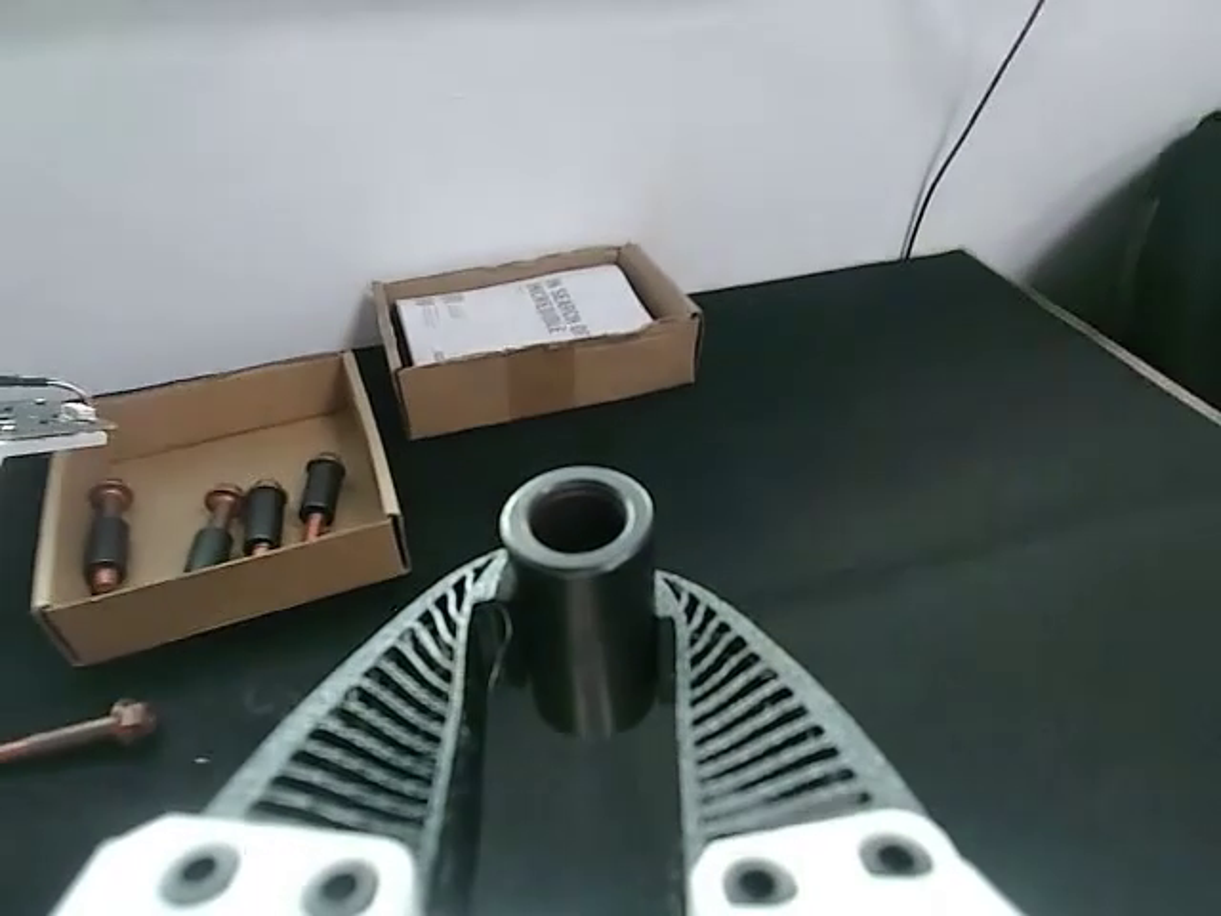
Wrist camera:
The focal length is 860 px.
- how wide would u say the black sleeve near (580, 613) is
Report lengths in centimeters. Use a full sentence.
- The real width of the black sleeve near (580, 613) is roughly 2.0 centimeters.
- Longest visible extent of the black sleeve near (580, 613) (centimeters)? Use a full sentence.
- The physical length of the black sleeve near (580, 613) comes to roughly 4.1 centimeters.
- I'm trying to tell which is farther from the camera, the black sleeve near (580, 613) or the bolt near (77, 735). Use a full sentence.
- Comparing how far the black sleeve near (580, 613) and the bolt near (77, 735) are from the camera, the farther is the bolt.
